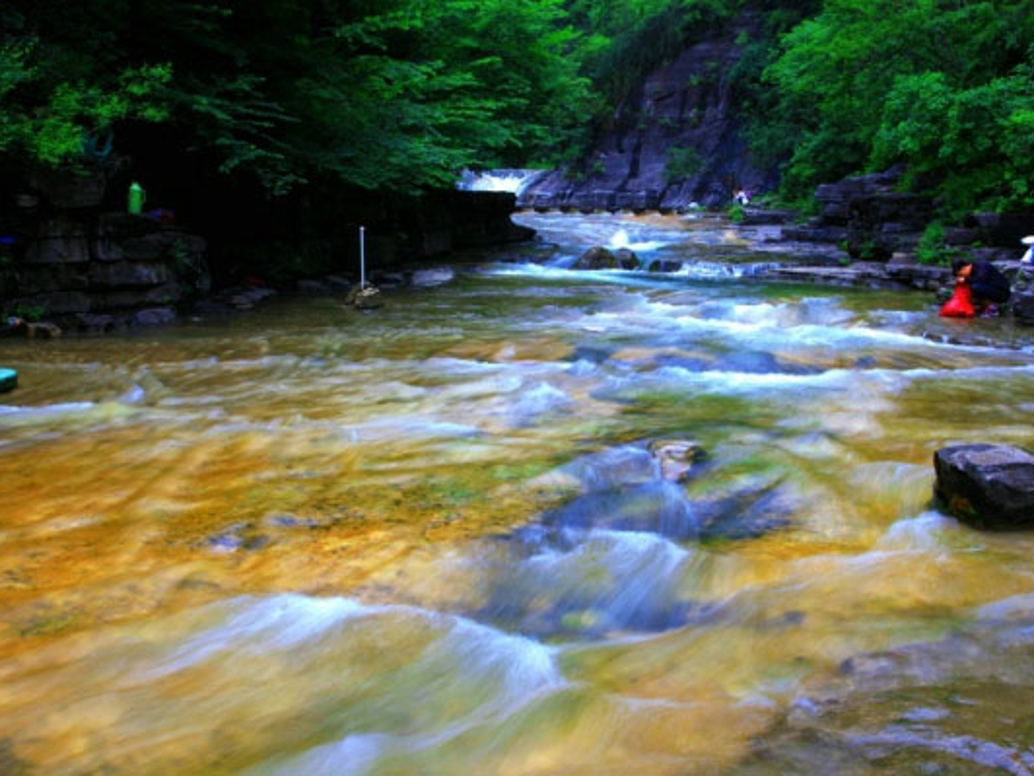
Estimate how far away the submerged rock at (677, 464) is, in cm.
490.2
